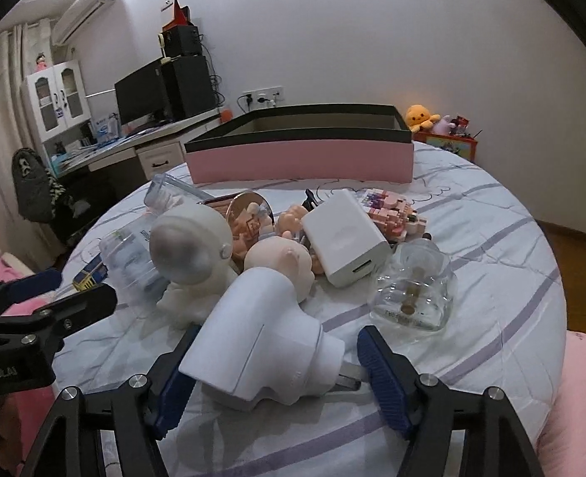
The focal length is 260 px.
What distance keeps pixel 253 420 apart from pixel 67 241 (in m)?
2.090

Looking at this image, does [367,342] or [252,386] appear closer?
[252,386]

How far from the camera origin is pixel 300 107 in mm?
444

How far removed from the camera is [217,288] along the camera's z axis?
0.123 m

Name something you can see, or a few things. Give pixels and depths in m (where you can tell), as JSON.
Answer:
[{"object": "white plug adapter", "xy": [259, 341], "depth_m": 0.080}, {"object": "white charger block", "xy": [345, 241], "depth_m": 0.142}, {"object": "clear glass bottle", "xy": [414, 287]}, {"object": "pink box", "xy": [299, 161], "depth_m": 0.274}]

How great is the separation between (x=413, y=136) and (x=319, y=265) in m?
1.249

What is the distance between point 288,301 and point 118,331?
120mm

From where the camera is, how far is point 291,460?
0.229ft

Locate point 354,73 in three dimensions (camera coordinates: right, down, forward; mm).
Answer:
(334, -885, 1141)

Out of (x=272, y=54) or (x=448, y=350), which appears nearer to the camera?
(x=448, y=350)

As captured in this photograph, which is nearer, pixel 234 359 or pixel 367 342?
pixel 234 359

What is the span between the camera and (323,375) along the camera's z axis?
8.6 cm

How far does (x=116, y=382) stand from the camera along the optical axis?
100mm

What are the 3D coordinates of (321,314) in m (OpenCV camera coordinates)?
(0.015, 0.039, 0.130)

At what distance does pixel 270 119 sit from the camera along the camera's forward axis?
1.533ft

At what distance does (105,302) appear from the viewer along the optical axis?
0.341 feet

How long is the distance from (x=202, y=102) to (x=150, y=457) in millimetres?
1531

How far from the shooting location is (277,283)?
0.324 ft
